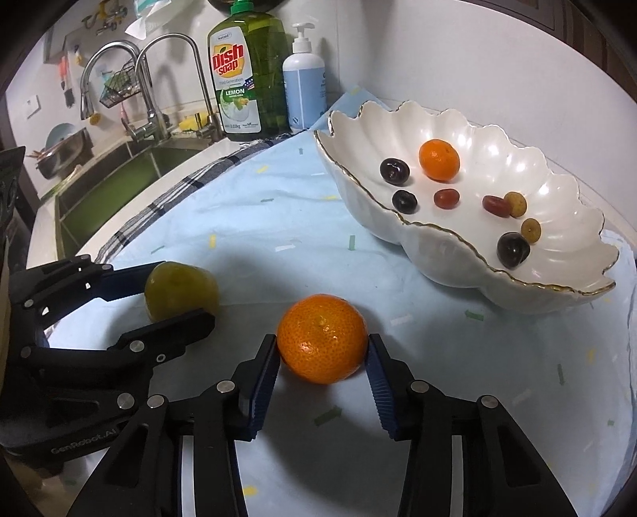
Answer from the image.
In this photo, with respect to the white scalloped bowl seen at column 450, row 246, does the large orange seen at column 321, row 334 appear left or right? left
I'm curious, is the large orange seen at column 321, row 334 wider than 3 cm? yes
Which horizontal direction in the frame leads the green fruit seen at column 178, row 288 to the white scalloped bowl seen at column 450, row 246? right
